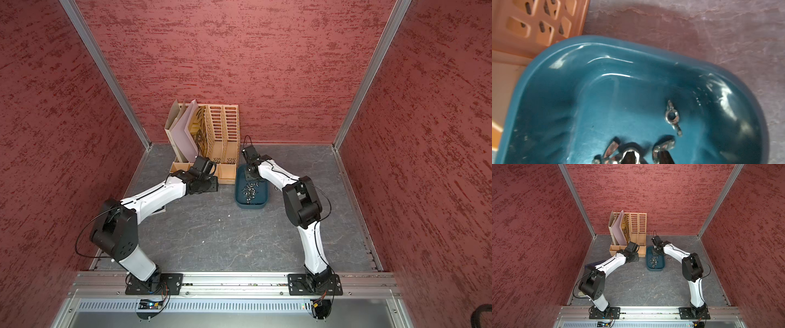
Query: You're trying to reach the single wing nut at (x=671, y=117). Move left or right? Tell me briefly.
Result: It's right for the single wing nut at (x=671, y=117).
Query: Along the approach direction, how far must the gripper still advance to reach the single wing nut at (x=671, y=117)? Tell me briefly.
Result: 2.1in in the pointing direction.
